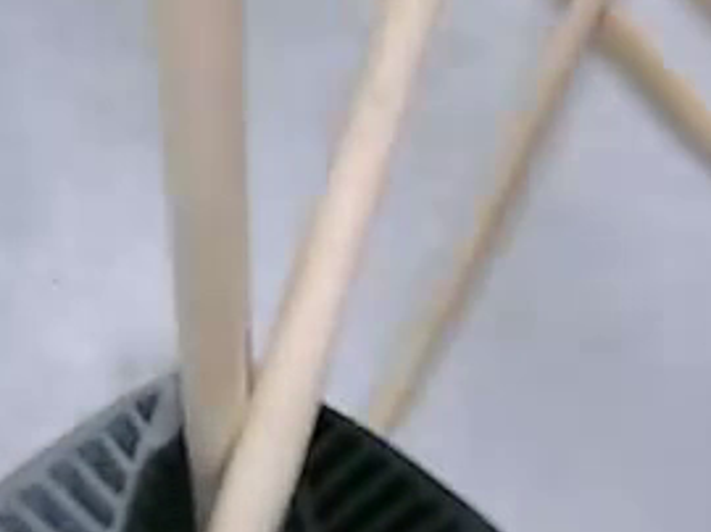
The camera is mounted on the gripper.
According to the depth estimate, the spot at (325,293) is 11.3 cm from the camera.
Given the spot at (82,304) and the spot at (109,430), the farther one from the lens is the spot at (82,304).
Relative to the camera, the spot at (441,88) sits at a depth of 22.7 cm.
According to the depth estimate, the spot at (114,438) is 11.5 cm from the camera.
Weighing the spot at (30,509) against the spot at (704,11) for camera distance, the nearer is the spot at (30,509).
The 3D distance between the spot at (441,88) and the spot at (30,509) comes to 14.2 cm.
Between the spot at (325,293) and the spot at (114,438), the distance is 2.5 cm.
